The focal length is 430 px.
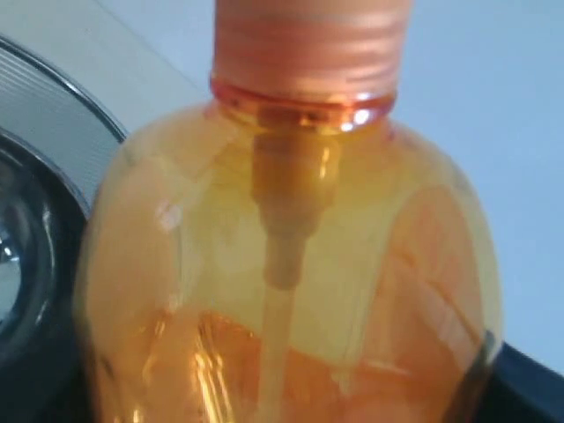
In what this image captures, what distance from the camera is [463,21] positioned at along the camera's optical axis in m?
0.358

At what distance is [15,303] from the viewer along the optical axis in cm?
16.8

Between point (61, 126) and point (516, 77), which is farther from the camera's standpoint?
point (516, 77)

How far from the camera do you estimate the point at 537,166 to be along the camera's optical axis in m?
0.384

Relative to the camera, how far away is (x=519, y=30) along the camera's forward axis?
35.0cm

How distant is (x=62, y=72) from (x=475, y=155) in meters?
0.339

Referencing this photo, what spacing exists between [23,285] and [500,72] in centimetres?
37.3

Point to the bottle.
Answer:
(291, 292)

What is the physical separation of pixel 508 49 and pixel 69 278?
36.0 centimetres

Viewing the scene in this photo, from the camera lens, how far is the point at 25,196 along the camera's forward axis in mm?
186

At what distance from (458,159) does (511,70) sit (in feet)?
0.281

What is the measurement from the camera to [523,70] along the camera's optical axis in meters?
0.363

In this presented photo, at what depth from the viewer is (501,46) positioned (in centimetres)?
35.9

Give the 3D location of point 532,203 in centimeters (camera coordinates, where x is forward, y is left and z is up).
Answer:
(39.3, -22.6, -0.9)

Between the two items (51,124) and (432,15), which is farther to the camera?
(432,15)

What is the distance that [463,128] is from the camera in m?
0.395

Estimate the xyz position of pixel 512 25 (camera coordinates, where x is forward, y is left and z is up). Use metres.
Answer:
(0.350, -0.185, 0.134)
